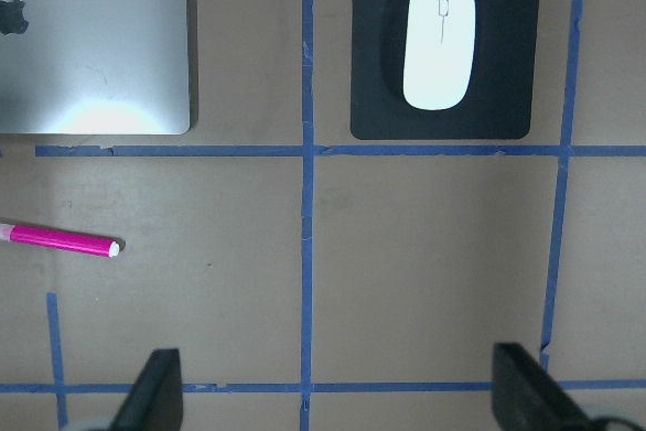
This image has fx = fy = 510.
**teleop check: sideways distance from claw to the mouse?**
Approximately 109 mm right.

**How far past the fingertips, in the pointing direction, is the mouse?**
Looks like 286 mm.

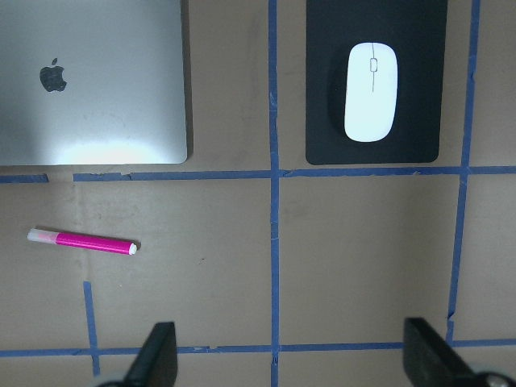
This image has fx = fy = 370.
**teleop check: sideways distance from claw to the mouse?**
Approximately 115 mm right.

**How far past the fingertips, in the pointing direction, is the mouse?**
Looks like 280 mm.

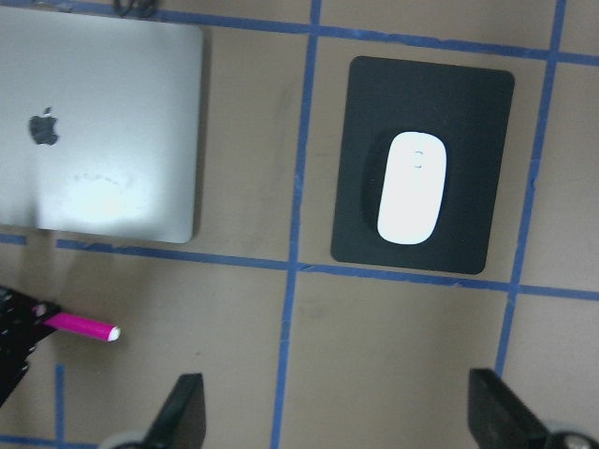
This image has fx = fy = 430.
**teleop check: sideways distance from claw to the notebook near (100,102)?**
Approximately 212 mm left.

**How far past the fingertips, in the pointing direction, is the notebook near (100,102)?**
Looks like 284 mm.

